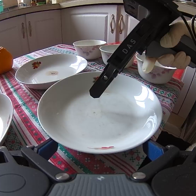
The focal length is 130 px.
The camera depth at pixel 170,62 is 18 centimeters.
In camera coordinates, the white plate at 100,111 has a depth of 20 centimeters.
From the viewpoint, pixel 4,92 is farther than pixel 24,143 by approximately 11 centimeters.
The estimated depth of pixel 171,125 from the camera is 89 centimeters.
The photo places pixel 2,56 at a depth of 33 centimeters.
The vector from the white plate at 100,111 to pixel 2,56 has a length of 37 centimeters.
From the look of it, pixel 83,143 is 15 centimeters from the camera.
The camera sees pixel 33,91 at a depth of 26 centimeters.
